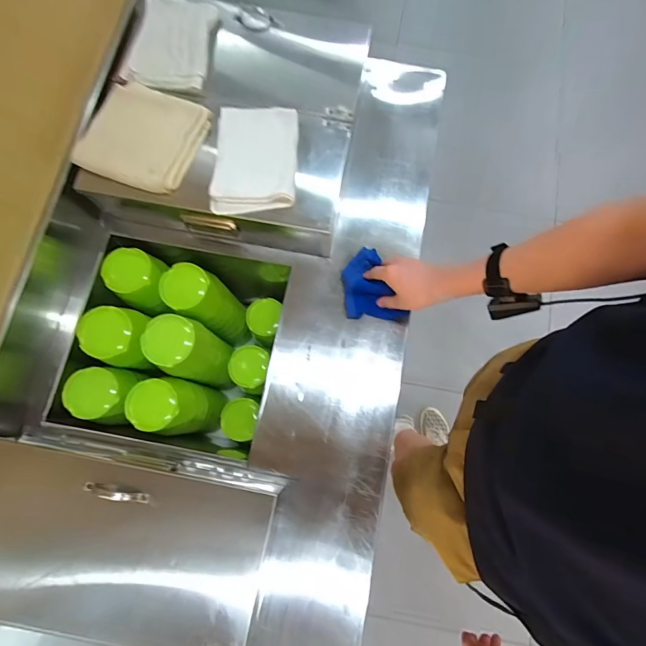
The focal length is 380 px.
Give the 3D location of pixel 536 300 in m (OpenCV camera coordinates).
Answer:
(0.295, -0.030, 0.518)

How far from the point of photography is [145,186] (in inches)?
26.38

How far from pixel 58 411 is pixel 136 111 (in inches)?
20.95

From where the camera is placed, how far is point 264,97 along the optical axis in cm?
207.2

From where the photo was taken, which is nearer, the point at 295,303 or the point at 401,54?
the point at 295,303

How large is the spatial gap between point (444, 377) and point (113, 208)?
117.9 cm

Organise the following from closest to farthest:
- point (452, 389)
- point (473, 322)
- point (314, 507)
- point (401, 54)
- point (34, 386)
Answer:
point (314, 507), point (34, 386), point (473, 322), point (452, 389), point (401, 54)

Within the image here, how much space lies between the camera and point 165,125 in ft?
2.197

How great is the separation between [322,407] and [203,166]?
1.643 feet

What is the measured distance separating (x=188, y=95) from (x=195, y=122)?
0.252ft

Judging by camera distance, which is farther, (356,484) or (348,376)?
(348,376)

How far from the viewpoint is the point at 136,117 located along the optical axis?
66.7 cm

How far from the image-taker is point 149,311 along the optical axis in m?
0.778

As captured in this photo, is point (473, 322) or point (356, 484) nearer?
point (356, 484)

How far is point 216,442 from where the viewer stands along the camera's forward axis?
38.44 inches

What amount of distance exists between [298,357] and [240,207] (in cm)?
28.0

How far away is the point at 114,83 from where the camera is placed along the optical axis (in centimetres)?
71.0

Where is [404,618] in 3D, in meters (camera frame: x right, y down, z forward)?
(0.285, 1.032, 1.291)

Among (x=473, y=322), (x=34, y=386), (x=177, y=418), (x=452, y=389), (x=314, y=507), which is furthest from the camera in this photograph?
(x=452, y=389)

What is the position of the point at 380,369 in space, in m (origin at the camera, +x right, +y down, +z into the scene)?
(0.110, 0.089, 0.718)

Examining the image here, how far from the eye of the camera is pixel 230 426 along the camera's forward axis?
83.6 cm

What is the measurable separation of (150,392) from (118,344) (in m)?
0.103

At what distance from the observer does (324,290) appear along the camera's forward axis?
0.746 meters
